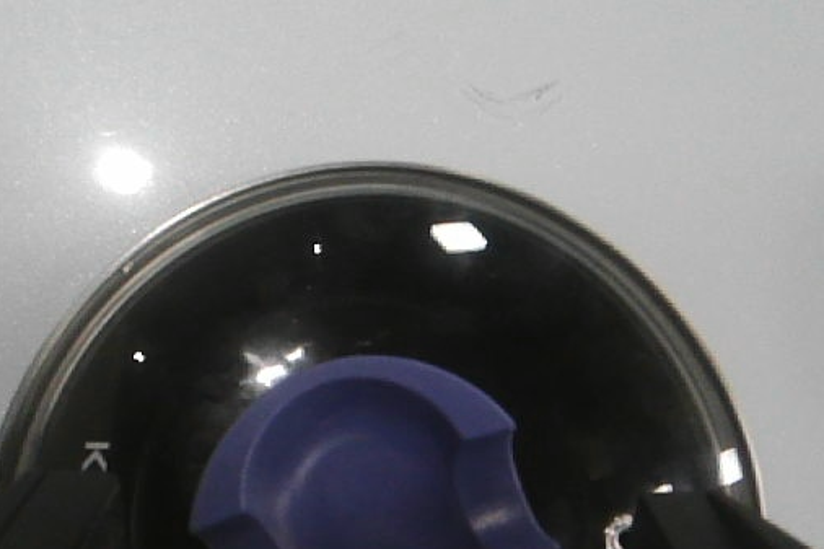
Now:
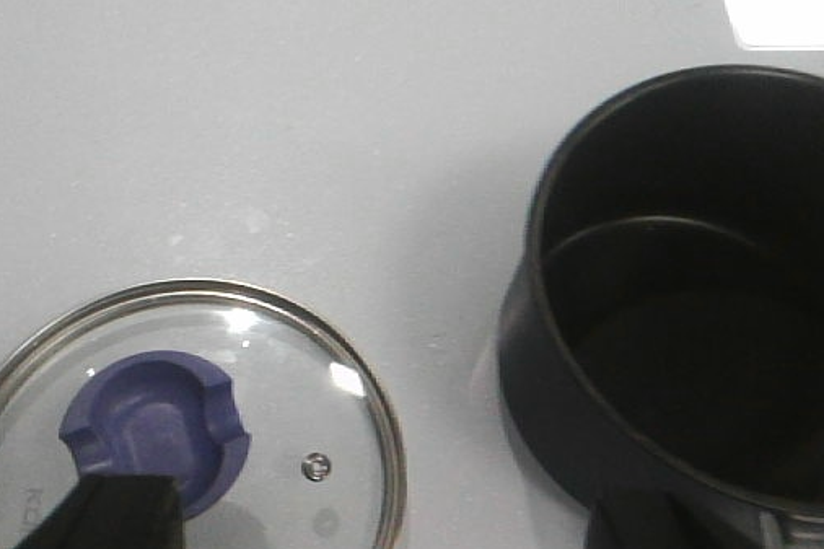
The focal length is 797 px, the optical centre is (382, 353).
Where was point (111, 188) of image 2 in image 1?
out of view
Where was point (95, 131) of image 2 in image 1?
out of view
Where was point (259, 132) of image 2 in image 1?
out of view
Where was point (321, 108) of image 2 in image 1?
out of view
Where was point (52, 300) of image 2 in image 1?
out of view
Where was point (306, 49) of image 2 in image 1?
out of view
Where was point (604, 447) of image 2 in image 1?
out of view
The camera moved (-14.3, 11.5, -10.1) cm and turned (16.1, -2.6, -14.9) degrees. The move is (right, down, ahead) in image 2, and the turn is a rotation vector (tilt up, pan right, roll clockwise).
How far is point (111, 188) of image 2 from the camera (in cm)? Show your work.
Same point in image 1: out of view, so can't triangulate
Depth ≈ 36.9 cm
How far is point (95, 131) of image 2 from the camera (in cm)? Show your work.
Same point in image 1: out of view, so can't triangulate
Depth ≈ 38.2 cm
